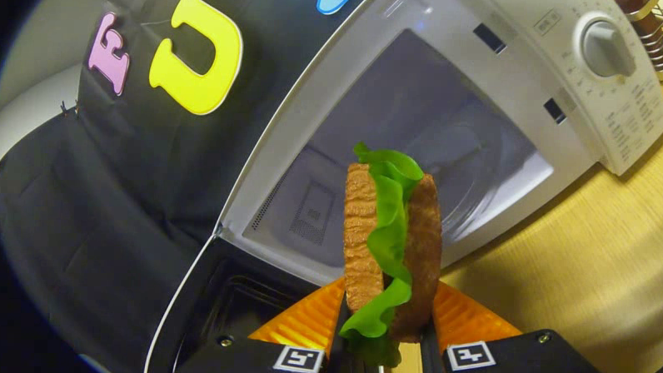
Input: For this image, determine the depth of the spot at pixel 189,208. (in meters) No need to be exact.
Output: 0.80 m
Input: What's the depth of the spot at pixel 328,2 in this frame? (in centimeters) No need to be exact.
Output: 40 cm
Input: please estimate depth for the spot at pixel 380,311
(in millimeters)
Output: 92 mm
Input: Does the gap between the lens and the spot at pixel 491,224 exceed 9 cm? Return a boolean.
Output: true
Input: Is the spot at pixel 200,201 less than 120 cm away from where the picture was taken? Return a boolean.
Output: true
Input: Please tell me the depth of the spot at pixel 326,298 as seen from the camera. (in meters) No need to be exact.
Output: 0.12 m
